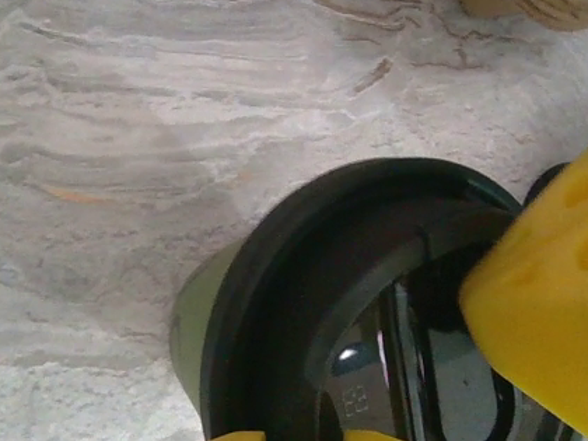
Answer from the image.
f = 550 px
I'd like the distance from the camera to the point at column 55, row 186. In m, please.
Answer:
Approx. 0.190 m
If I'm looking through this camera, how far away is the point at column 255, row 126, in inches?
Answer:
Approx. 8.7 in
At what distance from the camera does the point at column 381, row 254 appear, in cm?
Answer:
Approx. 9.3 cm
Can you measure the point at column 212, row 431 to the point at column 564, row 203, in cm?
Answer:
Approx. 7.1 cm
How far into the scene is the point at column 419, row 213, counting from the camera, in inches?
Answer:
Approx. 4.0 in
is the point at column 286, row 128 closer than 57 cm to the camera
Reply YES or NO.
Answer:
YES
